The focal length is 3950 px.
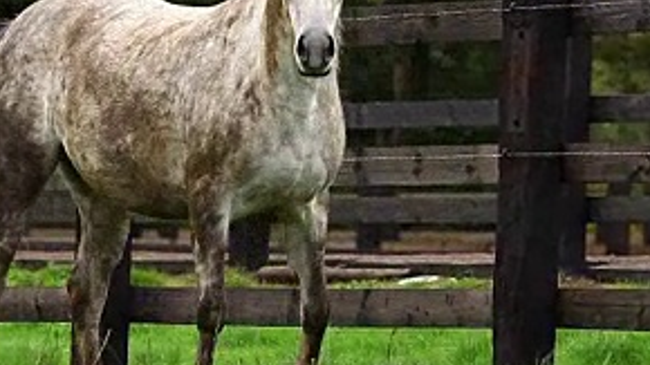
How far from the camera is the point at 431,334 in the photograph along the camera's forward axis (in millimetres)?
22161

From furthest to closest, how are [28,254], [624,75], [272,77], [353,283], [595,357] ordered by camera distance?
[624,75] > [28,254] > [353,283] > [595,357] > [272,77]

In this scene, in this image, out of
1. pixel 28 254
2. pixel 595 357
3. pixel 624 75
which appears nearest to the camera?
pixel 595 357

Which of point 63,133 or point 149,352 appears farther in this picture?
point 149,352

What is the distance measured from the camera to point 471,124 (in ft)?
80.6

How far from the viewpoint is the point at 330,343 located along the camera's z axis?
2179 cm

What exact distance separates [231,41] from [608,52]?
44035mm

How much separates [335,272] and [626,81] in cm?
3648

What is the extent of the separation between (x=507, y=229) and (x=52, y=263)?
13.5 metres

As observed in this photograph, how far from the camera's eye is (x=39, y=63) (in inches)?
710

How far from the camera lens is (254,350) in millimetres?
21990

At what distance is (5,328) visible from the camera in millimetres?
25464

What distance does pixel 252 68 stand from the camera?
1551 cm

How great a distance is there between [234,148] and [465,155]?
263cm

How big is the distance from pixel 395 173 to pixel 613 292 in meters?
3.29

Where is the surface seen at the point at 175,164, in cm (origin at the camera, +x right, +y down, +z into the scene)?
(-61, -7, 1623)

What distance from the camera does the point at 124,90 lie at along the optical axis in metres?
16.9

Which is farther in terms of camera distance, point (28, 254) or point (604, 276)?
point (28, 254)

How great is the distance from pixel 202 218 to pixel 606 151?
5.96 ft

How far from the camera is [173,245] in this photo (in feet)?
116

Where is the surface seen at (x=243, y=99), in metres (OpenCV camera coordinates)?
(-0.32, -0.32, 15.41)

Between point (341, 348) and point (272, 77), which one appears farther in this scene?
point (341, 348)

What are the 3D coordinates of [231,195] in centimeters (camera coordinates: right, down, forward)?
(-36, 5, 1535)
